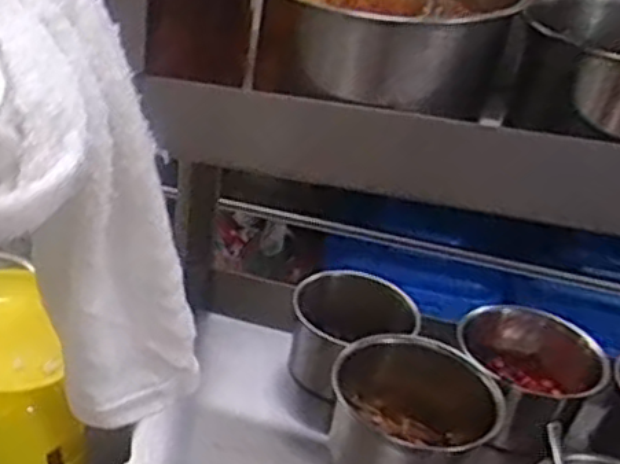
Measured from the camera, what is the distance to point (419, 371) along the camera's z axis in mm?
793

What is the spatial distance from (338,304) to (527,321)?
18.0 centimetres

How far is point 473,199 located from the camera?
1.623 feet

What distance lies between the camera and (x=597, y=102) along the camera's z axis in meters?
0.488

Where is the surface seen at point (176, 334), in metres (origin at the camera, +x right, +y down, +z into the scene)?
(-0.062, 0.047, 0.371)

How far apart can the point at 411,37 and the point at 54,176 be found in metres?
0.251

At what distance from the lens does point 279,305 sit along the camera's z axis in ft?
3.023

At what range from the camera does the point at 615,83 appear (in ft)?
1.535

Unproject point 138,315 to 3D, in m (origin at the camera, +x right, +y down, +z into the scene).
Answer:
(-0.080, 0.039, 0.369)

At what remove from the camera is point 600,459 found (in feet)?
2.452

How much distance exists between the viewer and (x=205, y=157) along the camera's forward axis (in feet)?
1.684

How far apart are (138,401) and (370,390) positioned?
0.443 metres

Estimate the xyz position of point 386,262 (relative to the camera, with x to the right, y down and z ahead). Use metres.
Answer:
(0.127, 0.059, 1.636)

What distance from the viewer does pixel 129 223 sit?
33.8cm

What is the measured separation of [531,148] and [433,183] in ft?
0.170

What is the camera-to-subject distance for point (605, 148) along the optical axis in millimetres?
468

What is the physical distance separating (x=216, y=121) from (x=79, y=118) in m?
0.226

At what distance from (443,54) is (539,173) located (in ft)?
0.262
